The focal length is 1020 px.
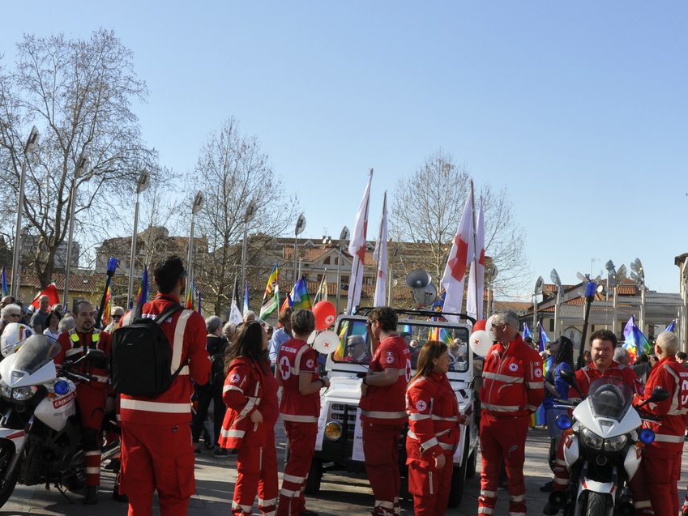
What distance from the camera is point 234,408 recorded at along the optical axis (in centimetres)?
822

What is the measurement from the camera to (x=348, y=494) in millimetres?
11670

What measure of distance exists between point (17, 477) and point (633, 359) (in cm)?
1306

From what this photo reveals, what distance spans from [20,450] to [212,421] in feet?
20.1

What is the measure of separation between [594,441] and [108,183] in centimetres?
4194

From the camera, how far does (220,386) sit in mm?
14327

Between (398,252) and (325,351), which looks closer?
(325,351)

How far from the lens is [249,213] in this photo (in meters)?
53.0

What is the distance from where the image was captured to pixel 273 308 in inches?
944

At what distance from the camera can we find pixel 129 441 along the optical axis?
6680 mm

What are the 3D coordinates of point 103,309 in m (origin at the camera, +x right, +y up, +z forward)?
(-3.56, -0.75, 15.34)

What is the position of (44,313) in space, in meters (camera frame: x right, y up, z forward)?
(-4.30, -0.78, 14.97)

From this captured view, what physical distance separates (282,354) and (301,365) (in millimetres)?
231

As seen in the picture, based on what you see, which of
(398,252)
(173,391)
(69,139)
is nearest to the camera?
(173,391)

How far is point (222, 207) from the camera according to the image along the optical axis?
176 ft

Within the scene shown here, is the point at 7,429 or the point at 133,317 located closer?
the point at 133,317

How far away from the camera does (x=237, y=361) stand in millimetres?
8356

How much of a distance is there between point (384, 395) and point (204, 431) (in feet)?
20.2

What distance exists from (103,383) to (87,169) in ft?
128

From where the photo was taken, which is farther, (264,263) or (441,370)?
(264,263)

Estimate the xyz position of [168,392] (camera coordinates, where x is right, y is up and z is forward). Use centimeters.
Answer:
(-111, -85, 658)

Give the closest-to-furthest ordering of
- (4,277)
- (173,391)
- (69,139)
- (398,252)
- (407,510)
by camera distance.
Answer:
(173,391) → (407,510) → (4,277) → (69,139) → (398,252)

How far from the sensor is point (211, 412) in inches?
603
